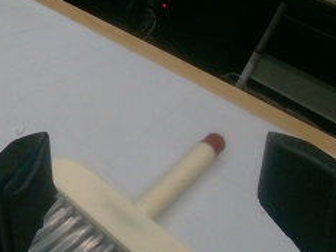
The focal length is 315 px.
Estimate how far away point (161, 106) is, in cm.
38.0
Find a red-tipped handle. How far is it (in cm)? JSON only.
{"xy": [180, 171], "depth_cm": 27.7}
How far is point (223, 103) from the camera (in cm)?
42.4
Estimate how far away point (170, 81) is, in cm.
43.2
